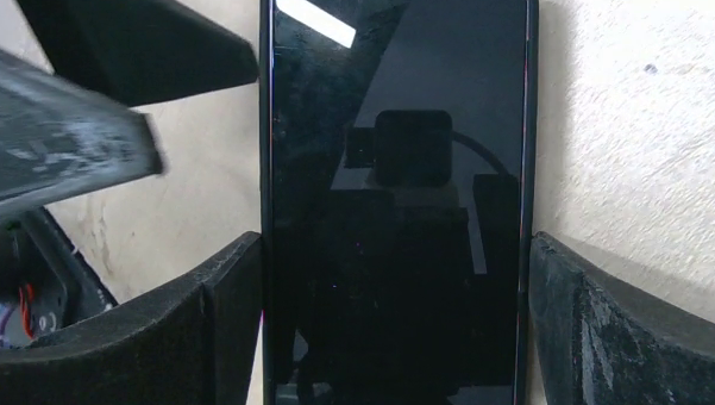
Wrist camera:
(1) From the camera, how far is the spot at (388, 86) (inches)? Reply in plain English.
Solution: 5.5 inches from the camera.
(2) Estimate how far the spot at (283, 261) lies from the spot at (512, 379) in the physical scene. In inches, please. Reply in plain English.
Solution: Estimated: 2.8 inches.
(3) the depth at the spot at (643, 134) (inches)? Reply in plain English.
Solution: It's about 5.0 inches away.
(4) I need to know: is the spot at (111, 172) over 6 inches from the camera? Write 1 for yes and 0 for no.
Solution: 0
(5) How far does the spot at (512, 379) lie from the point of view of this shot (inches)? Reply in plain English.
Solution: It's about 5.6 inches away.
